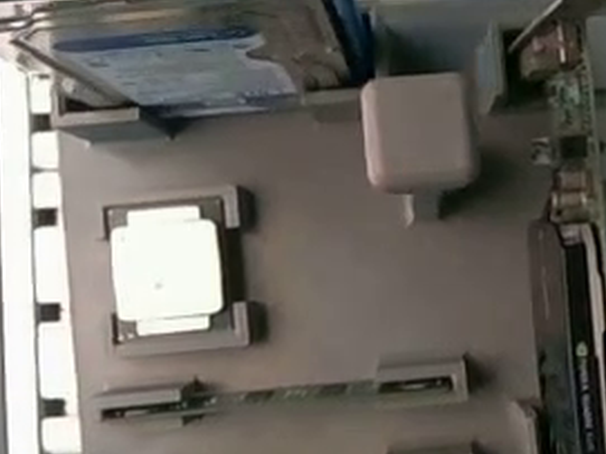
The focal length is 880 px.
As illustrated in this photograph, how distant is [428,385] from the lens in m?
0.34

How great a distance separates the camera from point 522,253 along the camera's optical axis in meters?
0.35

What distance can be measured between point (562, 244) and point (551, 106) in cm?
6.8

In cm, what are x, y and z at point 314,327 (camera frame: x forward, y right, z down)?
(36.5, 0.5, 4.1)

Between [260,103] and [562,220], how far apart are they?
129 mm

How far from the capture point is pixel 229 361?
0.37m

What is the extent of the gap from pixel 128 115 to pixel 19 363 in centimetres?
12.2

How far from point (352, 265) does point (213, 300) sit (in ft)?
0.19

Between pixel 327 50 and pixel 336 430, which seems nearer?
pixel 327 50

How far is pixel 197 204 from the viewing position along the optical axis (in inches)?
14.32

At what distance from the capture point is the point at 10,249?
1.295 feet

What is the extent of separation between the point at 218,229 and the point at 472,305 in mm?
107

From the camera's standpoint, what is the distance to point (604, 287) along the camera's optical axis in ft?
0.91

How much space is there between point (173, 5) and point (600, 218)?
0.15m

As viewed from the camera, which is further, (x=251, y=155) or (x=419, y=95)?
(x=251, y=155)

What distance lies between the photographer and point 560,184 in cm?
29.7

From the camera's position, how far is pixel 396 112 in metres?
0.23

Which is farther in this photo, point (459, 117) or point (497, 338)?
point (497, 338)

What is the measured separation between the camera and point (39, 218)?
1.306ft

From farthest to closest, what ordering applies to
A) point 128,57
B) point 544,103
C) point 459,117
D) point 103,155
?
point 103,155 → point 544,103 → point 128,57 → point 459,117

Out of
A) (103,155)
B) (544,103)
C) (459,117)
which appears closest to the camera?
(459,117)

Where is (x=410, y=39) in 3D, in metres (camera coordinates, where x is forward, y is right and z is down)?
(0.367, 0.045, -0.079)

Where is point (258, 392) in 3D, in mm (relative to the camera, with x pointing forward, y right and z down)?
(360, -17, 66)
